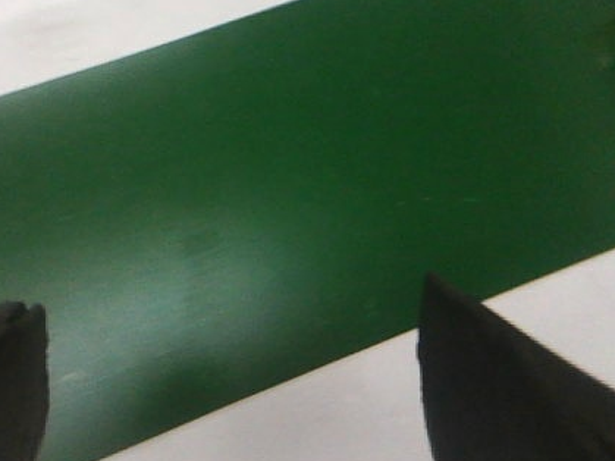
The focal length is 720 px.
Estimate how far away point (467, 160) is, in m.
0.293
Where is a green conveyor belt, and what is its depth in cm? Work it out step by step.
Pixel: (223, 204)
Opposite edges: (189, 38), (297, 374)
Span in pixels = sqrt((297 - 189)**2 + (374 - 38)**2) = 353 px
Actual span ~ 14.3 cm
Distance = focal length * actual span / span in pixels = 720 * 14.3 / 353 = 29.2 cm
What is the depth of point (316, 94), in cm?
29.9
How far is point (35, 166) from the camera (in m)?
0.289
